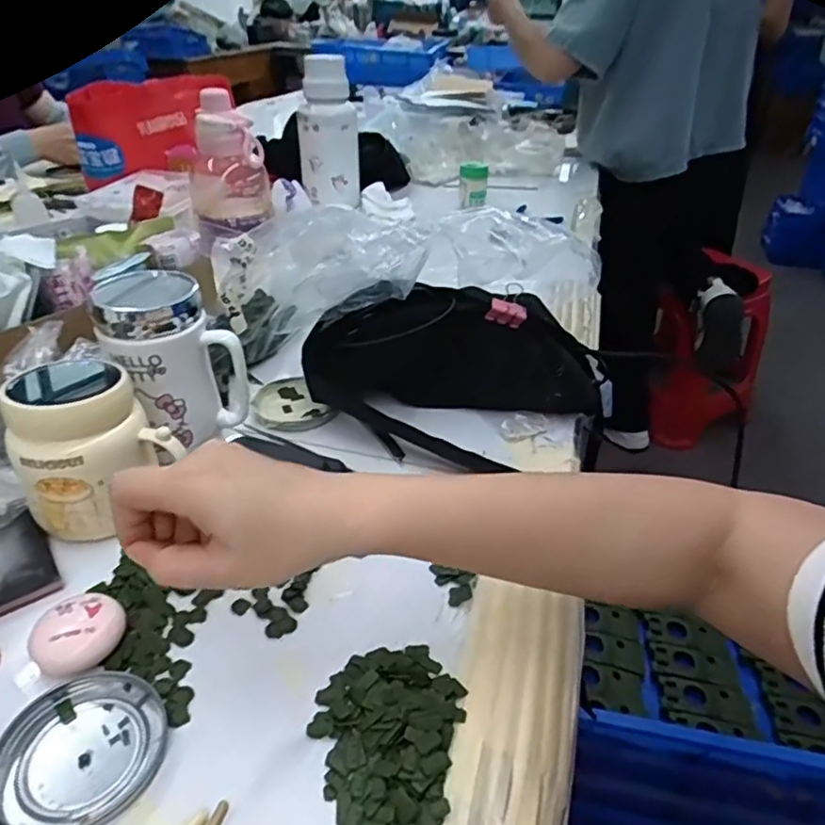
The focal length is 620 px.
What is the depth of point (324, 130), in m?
1.025
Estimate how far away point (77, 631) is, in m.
0.345
